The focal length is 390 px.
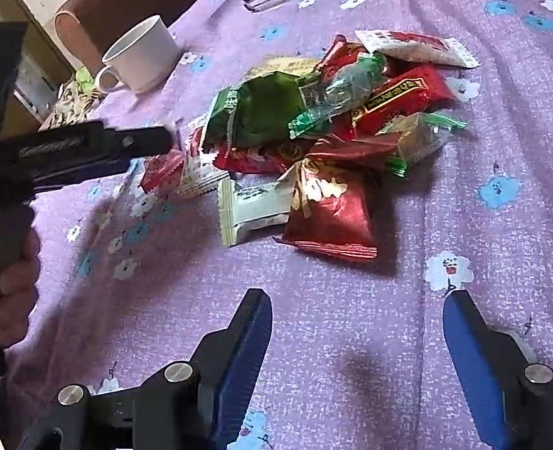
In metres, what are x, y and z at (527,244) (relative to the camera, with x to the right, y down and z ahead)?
(0.097, 0.009, 0.128)

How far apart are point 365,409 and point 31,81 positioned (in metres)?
3.555

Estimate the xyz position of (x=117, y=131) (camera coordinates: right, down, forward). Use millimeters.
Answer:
(-98, -53, 216)

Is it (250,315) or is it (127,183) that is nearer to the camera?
(250,315)

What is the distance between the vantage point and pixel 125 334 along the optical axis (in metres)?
0.214

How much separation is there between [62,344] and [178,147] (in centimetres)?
18.0

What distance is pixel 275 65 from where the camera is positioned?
288mm

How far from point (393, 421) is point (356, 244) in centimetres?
7.3

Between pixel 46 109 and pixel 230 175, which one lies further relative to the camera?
pixel 46 109

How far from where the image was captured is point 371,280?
0.518ft

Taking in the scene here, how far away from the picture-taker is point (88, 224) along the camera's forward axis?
31.3cm

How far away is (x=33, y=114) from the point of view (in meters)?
2.718

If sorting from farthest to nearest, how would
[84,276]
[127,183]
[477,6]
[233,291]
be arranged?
[127,183], [84,276], [477,6], [233,291]

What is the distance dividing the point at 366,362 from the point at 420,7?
26.5 cm

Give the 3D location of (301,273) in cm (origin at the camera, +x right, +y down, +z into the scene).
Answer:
(1.1, 2.3, 17.8)

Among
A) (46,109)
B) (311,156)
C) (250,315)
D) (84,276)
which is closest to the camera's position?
(250,315)

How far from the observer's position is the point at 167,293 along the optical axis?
0.706 feet

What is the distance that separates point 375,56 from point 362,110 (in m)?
0.035

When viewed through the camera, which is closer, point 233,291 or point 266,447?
point 266,447

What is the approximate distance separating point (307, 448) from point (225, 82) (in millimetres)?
303

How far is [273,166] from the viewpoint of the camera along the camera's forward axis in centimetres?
21.2

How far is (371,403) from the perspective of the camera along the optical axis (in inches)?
5.09

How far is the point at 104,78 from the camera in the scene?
15.59 inches
